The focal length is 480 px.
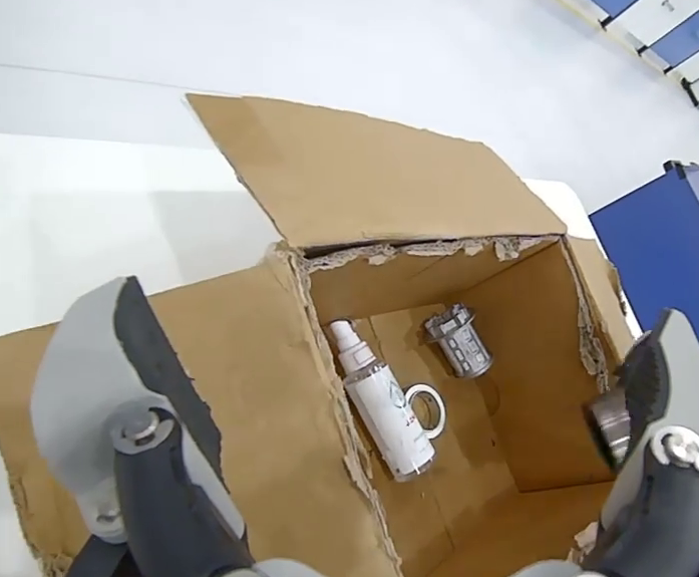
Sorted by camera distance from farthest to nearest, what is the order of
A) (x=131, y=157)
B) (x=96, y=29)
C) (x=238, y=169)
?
(x=96, y=29)
(x=131, y=157)
(x=238, y=169)

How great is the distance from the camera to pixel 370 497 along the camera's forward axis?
0.195 m

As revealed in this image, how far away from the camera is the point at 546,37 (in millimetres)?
3609

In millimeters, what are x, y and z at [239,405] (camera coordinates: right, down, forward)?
(-43, 46, 196)

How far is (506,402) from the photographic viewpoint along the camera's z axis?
0.476 metres

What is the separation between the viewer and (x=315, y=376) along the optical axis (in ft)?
0.671

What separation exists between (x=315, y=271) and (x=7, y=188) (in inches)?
8.41

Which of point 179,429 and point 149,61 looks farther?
point 149,61

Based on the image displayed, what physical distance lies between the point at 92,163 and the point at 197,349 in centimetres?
22.7

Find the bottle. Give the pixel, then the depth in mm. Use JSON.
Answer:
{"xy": [381, 405], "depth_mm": 378}

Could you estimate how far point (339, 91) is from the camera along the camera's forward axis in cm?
172.8

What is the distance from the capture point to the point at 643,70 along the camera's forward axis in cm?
509.1

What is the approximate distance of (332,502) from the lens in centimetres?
19.0

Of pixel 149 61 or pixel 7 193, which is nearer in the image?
pixel 7 193

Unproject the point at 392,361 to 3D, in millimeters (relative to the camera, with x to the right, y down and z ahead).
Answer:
(41, 68, 447)

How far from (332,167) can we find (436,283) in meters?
0.181

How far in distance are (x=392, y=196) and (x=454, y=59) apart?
2.494 meters

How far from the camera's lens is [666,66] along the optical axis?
545.2 cm
